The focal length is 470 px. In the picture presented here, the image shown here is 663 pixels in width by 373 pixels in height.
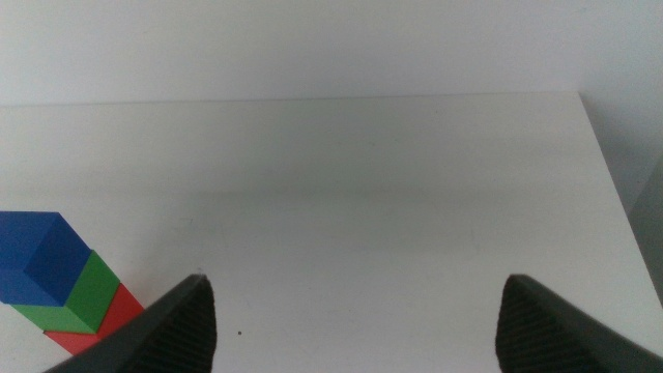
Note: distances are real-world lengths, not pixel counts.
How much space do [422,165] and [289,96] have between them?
8.52 inches

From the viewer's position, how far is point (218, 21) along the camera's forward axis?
571 millimetres

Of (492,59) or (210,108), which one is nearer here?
(492,59)

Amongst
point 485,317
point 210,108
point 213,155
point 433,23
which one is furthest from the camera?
point 210,108

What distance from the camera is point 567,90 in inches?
23.18

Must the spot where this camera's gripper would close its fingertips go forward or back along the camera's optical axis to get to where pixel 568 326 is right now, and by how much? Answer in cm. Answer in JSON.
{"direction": "back", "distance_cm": 3.0}

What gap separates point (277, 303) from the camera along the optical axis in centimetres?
43.6

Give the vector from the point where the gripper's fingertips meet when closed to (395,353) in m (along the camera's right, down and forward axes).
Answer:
(0.052, 0.106, 0.273)

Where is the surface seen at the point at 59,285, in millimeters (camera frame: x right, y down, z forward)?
(-192, 70, 340)

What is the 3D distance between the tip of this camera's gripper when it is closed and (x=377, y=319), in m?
0.309

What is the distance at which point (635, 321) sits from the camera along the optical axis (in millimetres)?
385

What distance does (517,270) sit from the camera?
429 millimetres

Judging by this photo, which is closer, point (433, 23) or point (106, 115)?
point (433, 23)

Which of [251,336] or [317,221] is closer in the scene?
[251,336]

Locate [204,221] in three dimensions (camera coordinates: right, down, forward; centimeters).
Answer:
(-13.2, 3.5, 51.5)

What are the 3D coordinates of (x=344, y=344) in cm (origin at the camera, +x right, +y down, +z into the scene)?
(1.7, 13.4, 40.3)

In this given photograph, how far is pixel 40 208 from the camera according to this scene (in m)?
0.556

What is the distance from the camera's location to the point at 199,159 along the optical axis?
0.584 meters

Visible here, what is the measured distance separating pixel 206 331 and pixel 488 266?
0.372m

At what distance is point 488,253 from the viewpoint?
44.5 centimetres

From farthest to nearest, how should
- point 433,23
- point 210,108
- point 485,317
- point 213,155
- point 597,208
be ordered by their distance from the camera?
point 210,108, point 213,155, point 433,23, point 597,208, point 485,317

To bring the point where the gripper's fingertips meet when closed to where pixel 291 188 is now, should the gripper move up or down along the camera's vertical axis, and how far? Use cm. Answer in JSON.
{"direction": "up", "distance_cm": 3.3}

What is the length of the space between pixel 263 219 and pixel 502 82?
1.130ft

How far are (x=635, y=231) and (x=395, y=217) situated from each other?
17.72 inches

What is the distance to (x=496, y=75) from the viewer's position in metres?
0.583

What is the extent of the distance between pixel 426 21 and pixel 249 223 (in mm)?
307

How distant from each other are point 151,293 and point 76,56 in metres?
0.367
